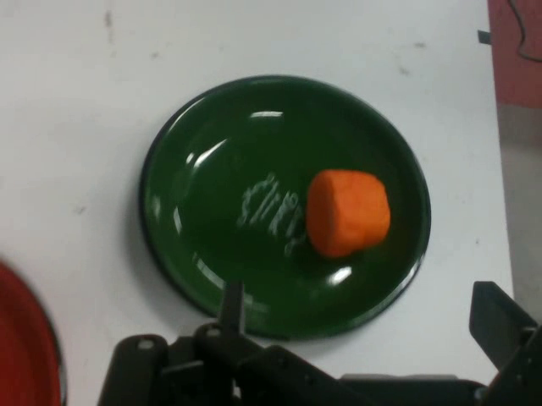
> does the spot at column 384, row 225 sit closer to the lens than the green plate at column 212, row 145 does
yes
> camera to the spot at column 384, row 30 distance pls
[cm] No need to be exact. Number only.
52
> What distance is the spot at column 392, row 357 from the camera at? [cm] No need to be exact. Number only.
37
